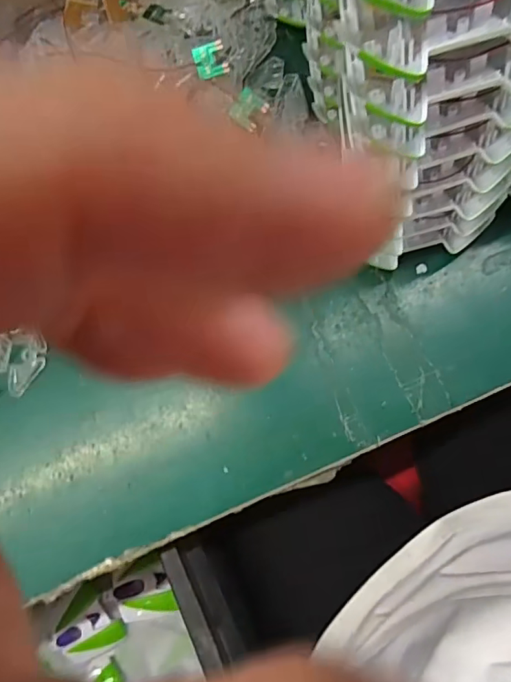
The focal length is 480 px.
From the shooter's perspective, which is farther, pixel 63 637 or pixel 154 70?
pixel 63 637

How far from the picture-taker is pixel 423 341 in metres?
0.36

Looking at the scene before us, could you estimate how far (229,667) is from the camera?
423mm

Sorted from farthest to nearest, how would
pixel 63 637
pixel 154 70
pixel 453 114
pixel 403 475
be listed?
1. pixel 63 637
2. pixel 403 475
3. pixel 154 70
4. pixel 453 114

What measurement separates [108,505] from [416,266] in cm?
30.4

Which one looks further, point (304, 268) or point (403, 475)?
point (403, 475)

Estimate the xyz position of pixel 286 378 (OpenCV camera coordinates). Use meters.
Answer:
(0.024, 0.029, 0.374)

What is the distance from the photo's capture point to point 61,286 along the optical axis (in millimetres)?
395

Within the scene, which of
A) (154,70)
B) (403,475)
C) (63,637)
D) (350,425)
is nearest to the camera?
(350,425)

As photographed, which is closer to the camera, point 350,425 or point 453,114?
point 453,114

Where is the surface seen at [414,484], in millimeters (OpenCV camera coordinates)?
(175, 158, 533)

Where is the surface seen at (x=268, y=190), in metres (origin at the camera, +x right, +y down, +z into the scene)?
(0.011, -0.122, 0.393)

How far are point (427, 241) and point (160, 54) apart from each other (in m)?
0.28

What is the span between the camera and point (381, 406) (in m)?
0.36

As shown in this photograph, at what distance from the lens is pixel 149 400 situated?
38.7 centimetres

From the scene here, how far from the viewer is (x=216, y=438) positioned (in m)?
0.37

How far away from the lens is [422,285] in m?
0.37

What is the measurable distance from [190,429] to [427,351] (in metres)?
0.19

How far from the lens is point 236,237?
0.39 meters

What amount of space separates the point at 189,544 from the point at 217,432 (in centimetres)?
13.9

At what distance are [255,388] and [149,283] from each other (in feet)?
0.39

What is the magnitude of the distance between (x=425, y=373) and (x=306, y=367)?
8.8 centimetres

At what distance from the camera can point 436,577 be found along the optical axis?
39.4cm
